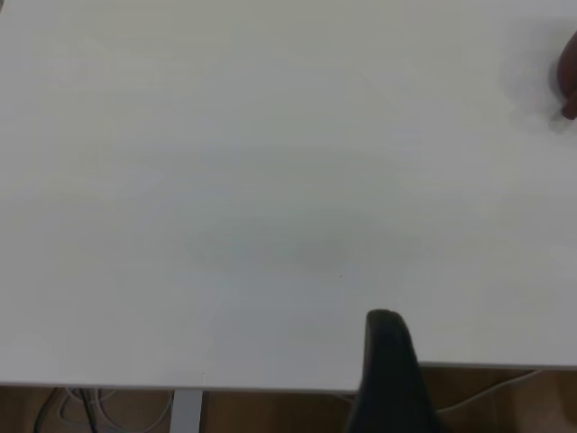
Does pixel (x=348, y=71) appear closer to the camera than the table leg at pixel (x=185, y=410) in this picture? Answer: Yes
Find the distance between pixel (x=178, y=259) and the camera. Answer: 0.485 m
How far away does pixel (x=433, y=360) sit from the point where this was shot? Answer: 0.453 m
Can you tell how far pixel (x=42, y=120) is from the camera? Answer: 0.541 m
